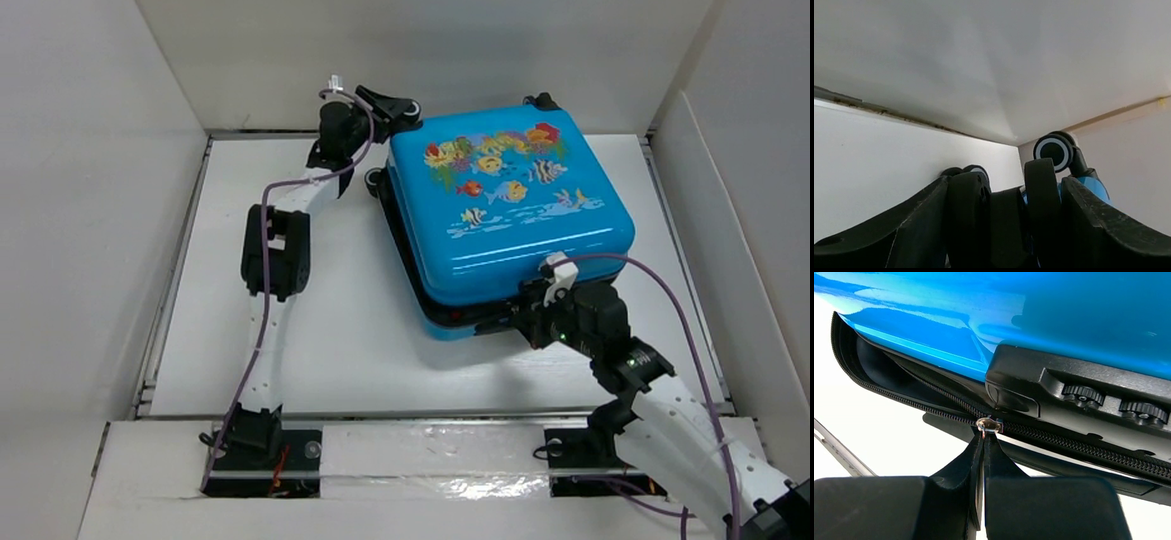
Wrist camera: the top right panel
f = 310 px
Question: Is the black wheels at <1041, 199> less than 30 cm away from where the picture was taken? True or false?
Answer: True

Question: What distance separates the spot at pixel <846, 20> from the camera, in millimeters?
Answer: Approx. 215 mm

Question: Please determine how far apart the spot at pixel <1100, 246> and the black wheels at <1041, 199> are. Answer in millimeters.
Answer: Approx. 45 mm

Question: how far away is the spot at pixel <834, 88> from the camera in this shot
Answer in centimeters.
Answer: Approx. 30.6 cm

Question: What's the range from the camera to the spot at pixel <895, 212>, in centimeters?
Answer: Approx. 9.9 cm

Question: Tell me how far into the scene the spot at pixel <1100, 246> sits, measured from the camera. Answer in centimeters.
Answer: Approx. 7.5 cm

